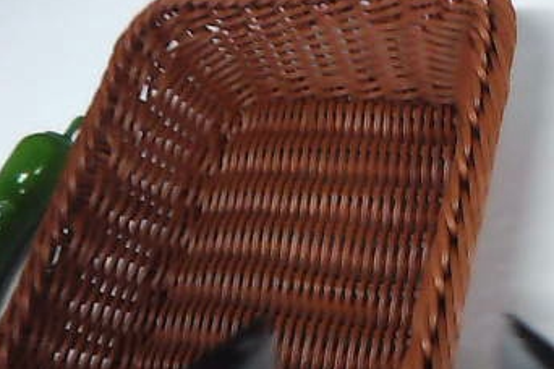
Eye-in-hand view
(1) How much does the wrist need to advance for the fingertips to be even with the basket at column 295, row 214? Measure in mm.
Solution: 199 millimetres ahead.
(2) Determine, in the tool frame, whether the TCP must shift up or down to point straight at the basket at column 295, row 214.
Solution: It's down in the gripper's frame.
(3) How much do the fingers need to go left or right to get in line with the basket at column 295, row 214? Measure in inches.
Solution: 1.7 inches left, roughly.
